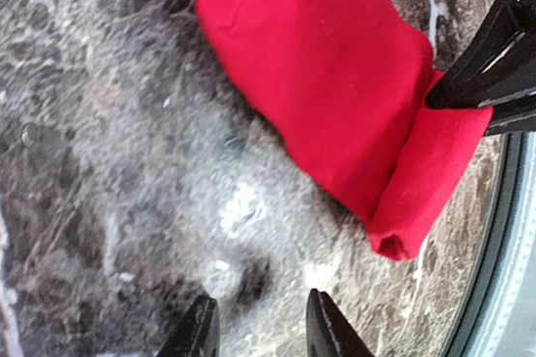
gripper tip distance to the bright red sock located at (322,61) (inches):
3.1
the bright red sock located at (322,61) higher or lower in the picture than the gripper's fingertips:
higher
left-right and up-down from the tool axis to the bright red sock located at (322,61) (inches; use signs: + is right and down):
0.8, -2.4
